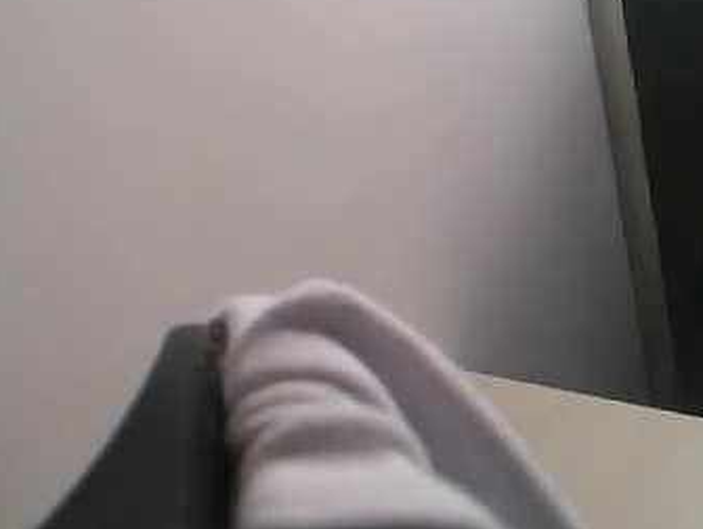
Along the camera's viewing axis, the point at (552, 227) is 145 cm out.
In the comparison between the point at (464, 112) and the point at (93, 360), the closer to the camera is the point at (93, 360).
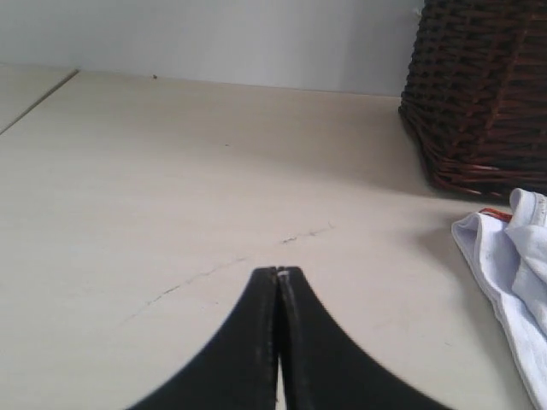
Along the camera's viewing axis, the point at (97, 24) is 64 cm out.
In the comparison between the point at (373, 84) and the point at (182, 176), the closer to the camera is the point at (182, 176).
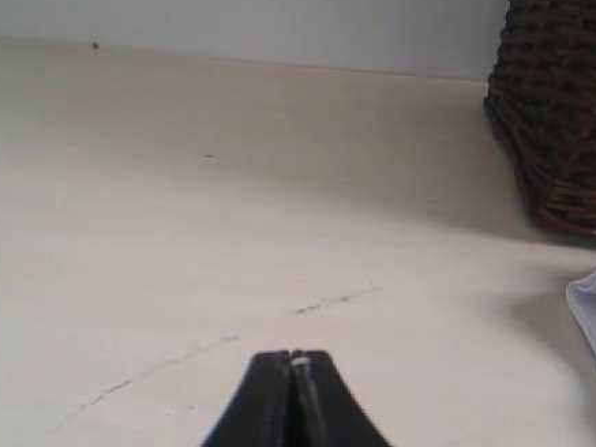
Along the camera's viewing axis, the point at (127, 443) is 30 cm out.
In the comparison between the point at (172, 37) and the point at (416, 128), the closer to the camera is the point at (416, 128).
